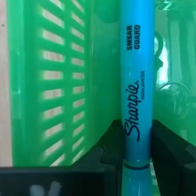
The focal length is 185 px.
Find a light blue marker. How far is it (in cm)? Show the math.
Pixel: (138, 77)
Endpoints: (121, 93), (153, 93)
Size in the image = 153 - 121 = 32 px
True size ≈ 1.5 cm
Depth = focal length × true size / size in the image = 185 × 1.5 / 32 = 8.7 cm
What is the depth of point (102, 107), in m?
0.106
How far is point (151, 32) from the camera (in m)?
0.085
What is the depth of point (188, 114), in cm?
10.7
